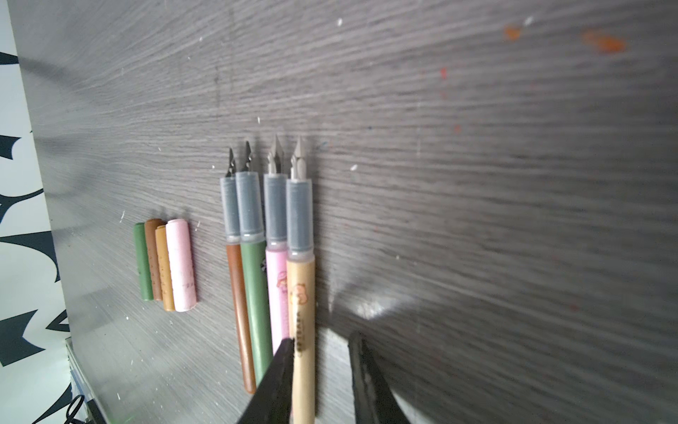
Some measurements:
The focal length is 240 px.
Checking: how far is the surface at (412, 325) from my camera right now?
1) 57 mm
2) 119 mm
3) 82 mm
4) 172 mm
3)
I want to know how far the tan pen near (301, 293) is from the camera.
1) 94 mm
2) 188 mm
1)
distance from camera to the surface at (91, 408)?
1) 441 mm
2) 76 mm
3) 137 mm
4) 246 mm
1)
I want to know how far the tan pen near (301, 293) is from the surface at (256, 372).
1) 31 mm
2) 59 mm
2)
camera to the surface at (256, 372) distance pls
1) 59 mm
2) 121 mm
2)
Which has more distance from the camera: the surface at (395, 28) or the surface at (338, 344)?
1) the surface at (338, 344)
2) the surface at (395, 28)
1)
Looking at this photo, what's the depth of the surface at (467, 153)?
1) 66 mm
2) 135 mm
1)
